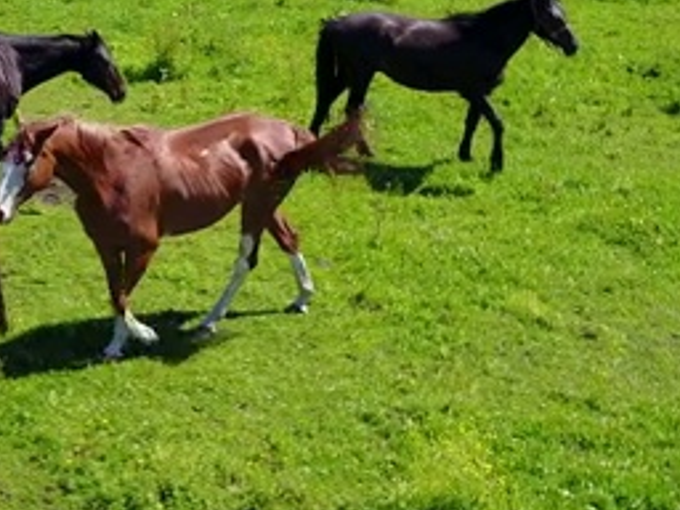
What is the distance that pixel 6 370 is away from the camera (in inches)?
321

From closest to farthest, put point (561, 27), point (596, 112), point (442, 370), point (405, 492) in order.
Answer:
1. point (405, 492)
2. point (442, 370)
3. point (561, 27)
4. point (596, 112)

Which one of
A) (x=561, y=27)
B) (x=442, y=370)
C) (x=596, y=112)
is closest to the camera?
(x=442, y=370)

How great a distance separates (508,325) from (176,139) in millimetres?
2974

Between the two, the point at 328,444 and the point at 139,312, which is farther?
the point at 139,312

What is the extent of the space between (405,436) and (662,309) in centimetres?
316

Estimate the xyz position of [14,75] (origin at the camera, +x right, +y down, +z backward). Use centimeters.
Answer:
(-297, -163, -1039)

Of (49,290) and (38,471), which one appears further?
(49,290)

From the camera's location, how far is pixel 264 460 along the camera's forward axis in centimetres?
739

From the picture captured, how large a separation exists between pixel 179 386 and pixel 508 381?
234cm

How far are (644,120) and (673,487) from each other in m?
7.62

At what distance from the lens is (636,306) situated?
9.91 metres

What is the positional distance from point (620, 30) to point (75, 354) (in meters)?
11.4

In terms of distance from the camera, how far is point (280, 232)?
9143 mm

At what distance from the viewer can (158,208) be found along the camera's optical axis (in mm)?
8259

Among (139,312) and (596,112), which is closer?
(139,312)

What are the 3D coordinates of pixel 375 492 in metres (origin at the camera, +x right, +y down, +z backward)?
(0.20, 1.40, -7.15)

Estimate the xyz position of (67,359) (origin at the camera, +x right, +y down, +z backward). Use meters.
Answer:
(-1.97, 0.76, -8.38)

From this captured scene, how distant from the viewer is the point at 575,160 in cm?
1293

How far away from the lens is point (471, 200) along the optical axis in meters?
11.7

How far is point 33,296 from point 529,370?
3.86 m

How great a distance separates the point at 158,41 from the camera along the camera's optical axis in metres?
14.7

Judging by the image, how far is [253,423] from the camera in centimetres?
781
